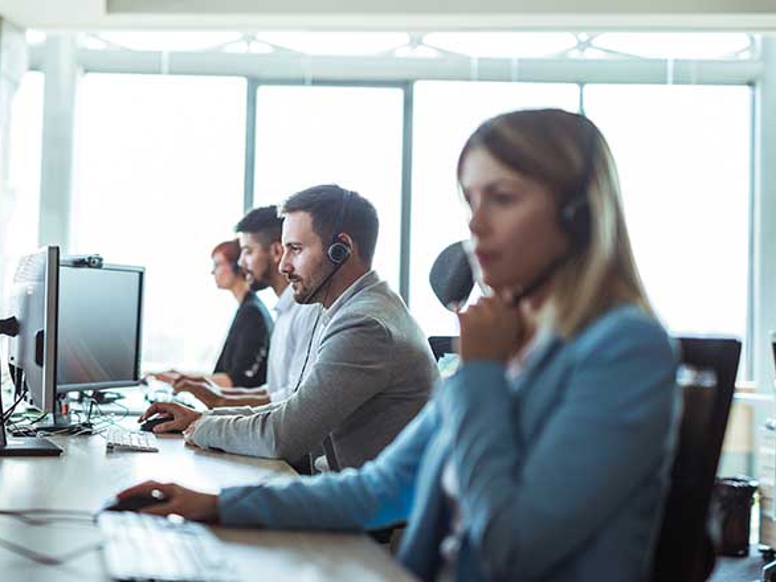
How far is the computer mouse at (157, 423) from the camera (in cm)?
254.7
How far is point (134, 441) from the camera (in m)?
2.24
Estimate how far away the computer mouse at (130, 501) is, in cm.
140.7
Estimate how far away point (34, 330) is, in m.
2.32
